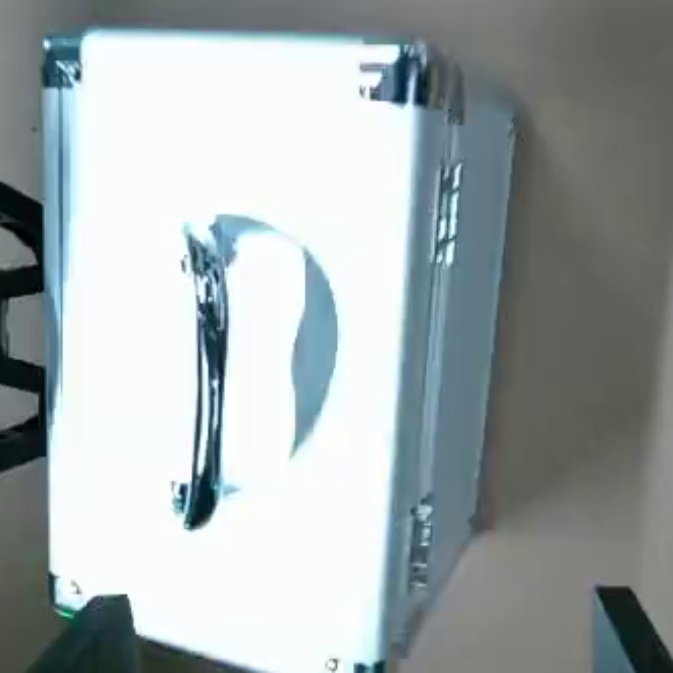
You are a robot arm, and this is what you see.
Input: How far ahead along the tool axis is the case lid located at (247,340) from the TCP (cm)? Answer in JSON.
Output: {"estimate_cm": 13.4}
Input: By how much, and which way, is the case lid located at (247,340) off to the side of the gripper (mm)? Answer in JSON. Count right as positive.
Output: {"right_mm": -52}
